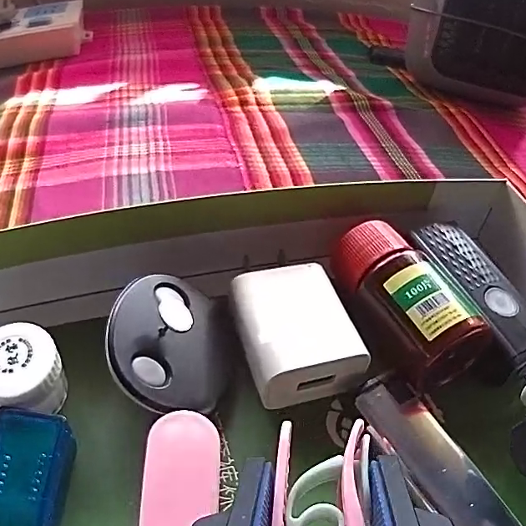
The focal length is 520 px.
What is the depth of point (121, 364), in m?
0.127
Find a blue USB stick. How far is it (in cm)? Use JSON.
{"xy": [17, 512], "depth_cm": 10.5}
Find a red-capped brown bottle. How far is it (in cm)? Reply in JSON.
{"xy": [414, 303], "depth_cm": 15.1}
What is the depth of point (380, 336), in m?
0.158
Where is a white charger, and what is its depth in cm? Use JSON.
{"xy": [297, 332], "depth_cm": 14.7}
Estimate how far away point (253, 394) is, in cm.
15.5
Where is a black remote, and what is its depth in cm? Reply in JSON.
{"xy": [168, 345], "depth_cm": 13.9}
